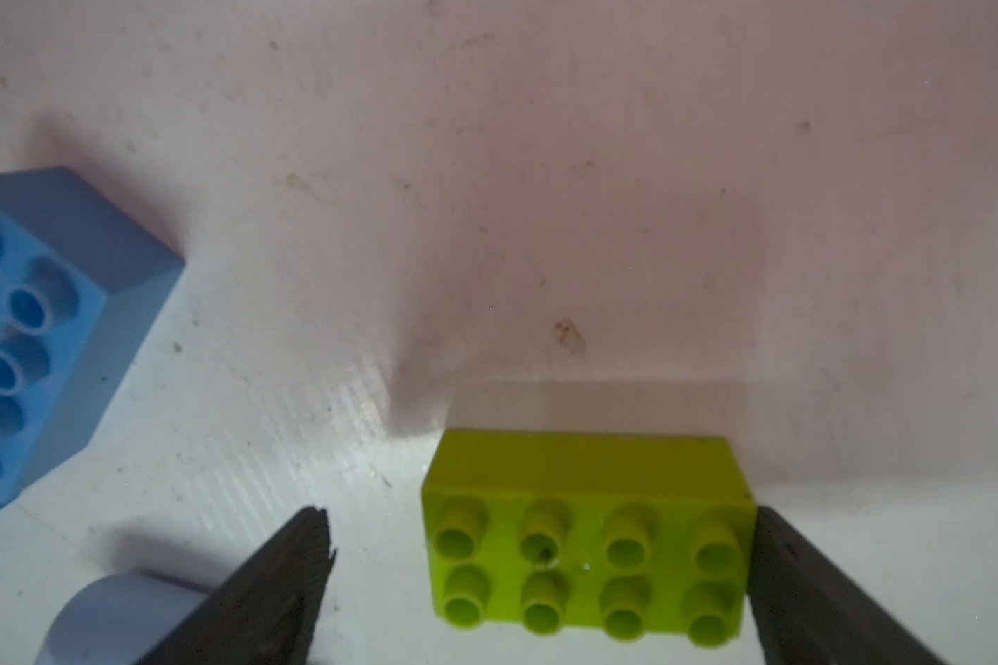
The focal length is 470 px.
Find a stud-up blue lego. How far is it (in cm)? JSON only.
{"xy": [31, 308], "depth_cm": 9.0}
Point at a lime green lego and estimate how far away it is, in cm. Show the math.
Pixel: (577, 530)
Edge pixels: (426, 531), (751, 543)
Apparent span = sqrt((751 - 426)^2 + (543 - 531)^2) = 325 px
Actual span ≈ 6.1 cm
Distance from the camera = focal length * actual span / apparent span = 470 * 6.1 / 325 = 8.8 cm
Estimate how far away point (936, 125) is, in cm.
8.2
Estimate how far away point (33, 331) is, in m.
0.09
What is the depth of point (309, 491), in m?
0.12
